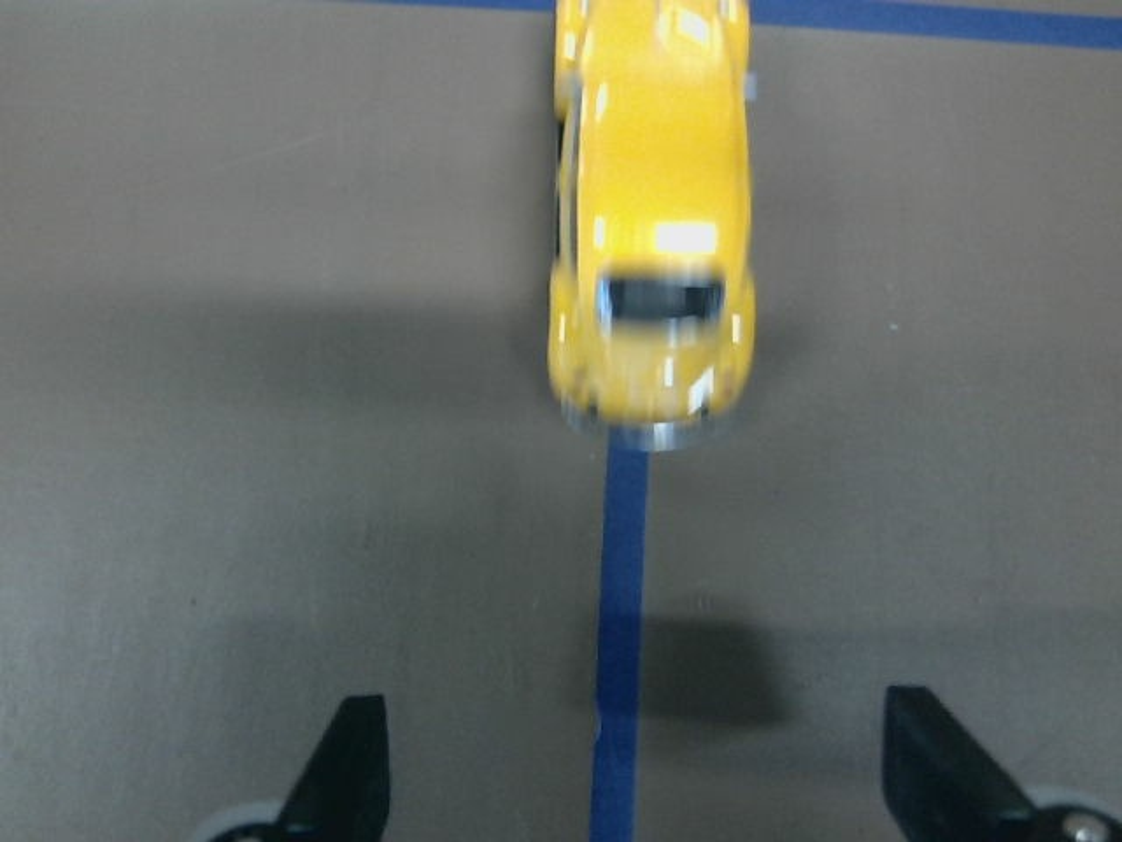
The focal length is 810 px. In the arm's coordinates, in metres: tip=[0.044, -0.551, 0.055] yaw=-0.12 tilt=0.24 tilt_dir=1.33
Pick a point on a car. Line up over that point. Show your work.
Car: at (633, 100)
Going straight down, the gripper lands at: (611, 674)
Gap right in the picture ≈ 0.005 m
Gap up in the picture ≈ 0.133 m
Picture right, in the arm's axes = (cos(yaw), sin(yaw)) = (cos(-0.12), sin(-0.12)) = (0.993, -0.120)
Picture up, in the arm's axes = (-sin(yaw), cos(yaw)) = (0.120, 0.993)
Move = gap right * picture right + gap up * picture up = 0.005 * (0.993, -0.120) + 0.133 * (0.120, 0.993) = (0.021, 0.131) m
New position = tip + move = (0.044, -0.551) + (0.021, 0.131) = (0.065, -0.420) m
Distance to move = sqrt(0.021^2 + 0.131^2) = 0.133 m
Already lined up (within 0.02 m)? 0.133 >= 0.02, so no
